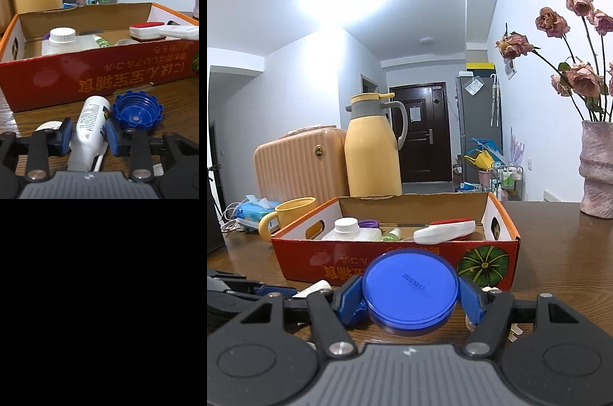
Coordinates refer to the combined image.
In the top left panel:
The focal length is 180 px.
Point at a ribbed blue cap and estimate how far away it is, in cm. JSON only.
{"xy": [137, 112], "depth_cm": 19.2}
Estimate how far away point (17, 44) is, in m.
0.295
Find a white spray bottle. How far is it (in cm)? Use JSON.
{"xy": [93, 122], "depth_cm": 15.6}
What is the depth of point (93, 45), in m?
0.258
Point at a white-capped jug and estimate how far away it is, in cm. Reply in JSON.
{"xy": [61, 40], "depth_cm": 24.4}
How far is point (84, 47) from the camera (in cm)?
25.0
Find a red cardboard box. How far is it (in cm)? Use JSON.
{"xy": [115, 74], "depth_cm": 20.5}
